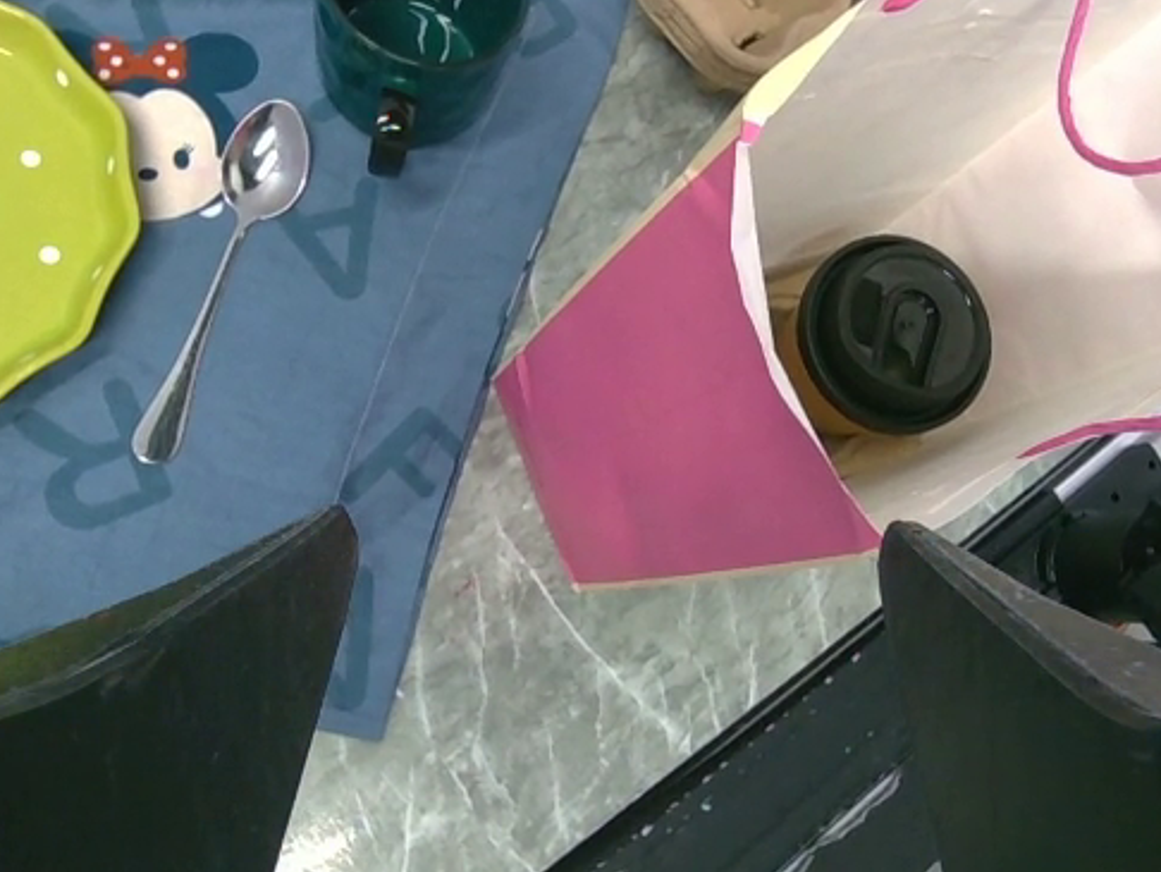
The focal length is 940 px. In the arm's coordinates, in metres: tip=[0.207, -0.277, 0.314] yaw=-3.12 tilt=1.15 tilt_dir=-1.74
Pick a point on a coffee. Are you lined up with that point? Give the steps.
Coffee: pixel (885, 345)
Going straight down, the gripper lands at: (384, 603)
Offset right in the picture ≈ 0.181 m
Offset up in the picture ≈ 0.106 m
Picture right, in the arm's axes = (cos(yaw), sin(yaw)) = (cos(-3.12), sin(-3.12)) = (-1.000, -0.022)
Picture up, in the arm's axes = (-sin(yaw), cos(yaw)) = (0.022, -1.000)
Move = offset right · picture right + offset up · picture up = 0.181 · (-1.000, -0.022) + 0.106 · (0.022, -1.000) = (-0.179, -0.110) m
Target = tip + move = (0.207, -0.277) + (-0.179, -0.110) = (0.028, -0.387) m
Distance to move = √((-0.179)² + (-0.110)²) = 0.210 m
Lined up (within 0.02 m)? 0.210 ≥ 0.02, so no
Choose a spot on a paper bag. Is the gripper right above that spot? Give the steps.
Paper bag: pixel (971, 120)
Going straight down, the gripper lands at: (384, 603)
Offset right in the picture ≈ 0.190 m
Offset up in the picture ≈ 0.186 m
Picture right, in the arm's axes = (cos(yaw), sin(yaw)) = (cos(-3.12), sin(-3.12)) = (-1.000, -0.022)
Picture up, in the arm's axes = (-sin(yaw), cos(yaw)) = (0.022, -1.000)
Move = offset right · picture right + offset up · picture up = 0.190 · (-1.000, -0.022) + 0.186 · (0.022, -1.000) = (-0.186, -0.190) m
Target = tip + move = (0.207, -0.277) + (-0.186, -0.190) = (0.021, -0.467) m
Distance to move = √((-0.186)² + (-0.190)²) = 0.266 m
Lined up (within 0.02 m)? 0.266 ≥ 0.02, so no
